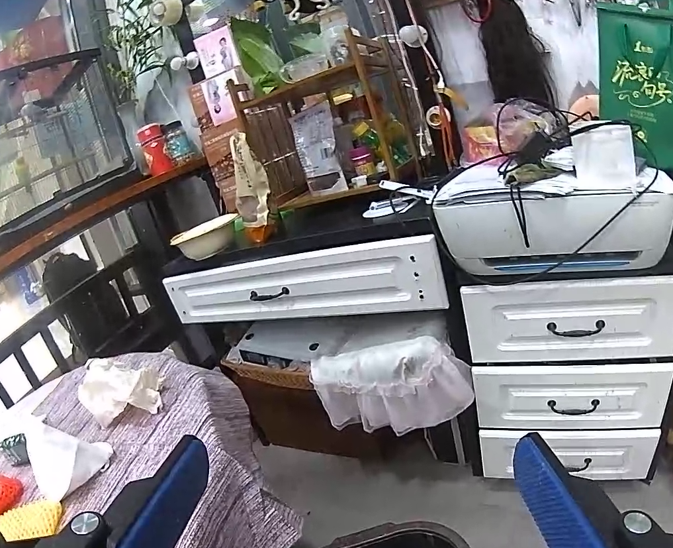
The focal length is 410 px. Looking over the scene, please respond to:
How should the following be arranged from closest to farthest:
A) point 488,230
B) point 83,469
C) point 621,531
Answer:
point 621,531
point 83,469
point 488,230

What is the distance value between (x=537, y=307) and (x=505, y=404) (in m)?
0.235

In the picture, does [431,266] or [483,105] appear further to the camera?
[483,105]

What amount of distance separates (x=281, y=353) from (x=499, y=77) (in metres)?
0.904

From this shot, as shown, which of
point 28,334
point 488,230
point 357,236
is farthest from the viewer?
point 28,334

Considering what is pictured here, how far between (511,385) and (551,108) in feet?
2.038

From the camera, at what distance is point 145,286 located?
66.54 inches

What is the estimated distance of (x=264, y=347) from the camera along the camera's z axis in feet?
3.719

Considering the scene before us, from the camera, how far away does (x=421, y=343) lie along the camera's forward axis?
804mm

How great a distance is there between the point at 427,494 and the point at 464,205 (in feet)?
2.543

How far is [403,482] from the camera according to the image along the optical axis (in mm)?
1020

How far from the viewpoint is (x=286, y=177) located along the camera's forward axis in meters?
1.076

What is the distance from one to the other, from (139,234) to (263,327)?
805 millimetres

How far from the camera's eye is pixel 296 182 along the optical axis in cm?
108.4

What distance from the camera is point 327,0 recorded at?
2.924 ft

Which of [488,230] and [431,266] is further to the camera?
[431,266]

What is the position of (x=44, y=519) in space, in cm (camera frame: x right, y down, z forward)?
(-31.3, 23.5, 28.2)

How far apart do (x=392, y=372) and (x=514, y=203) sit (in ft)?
1.424

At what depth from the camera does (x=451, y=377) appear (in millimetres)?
778

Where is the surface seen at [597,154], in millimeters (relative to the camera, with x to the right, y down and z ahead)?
(382, -194, 500)

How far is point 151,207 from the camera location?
1.499 meters

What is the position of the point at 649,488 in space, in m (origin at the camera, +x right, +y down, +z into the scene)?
(0.769, 0.497, 0.673)

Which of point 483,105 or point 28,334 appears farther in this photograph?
point 28,334
